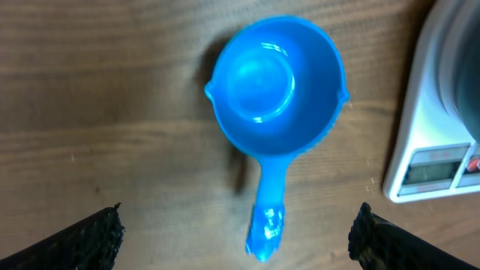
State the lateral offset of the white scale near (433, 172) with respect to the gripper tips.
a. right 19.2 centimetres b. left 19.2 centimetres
a
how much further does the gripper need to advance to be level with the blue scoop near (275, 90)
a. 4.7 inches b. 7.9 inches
a
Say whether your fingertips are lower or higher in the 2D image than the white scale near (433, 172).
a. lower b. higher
a
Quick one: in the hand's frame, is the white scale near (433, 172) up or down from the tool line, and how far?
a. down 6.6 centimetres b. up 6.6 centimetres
a
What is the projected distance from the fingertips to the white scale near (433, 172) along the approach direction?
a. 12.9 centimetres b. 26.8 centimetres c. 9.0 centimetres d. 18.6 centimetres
a
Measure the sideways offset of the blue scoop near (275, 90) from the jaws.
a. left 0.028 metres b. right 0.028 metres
b
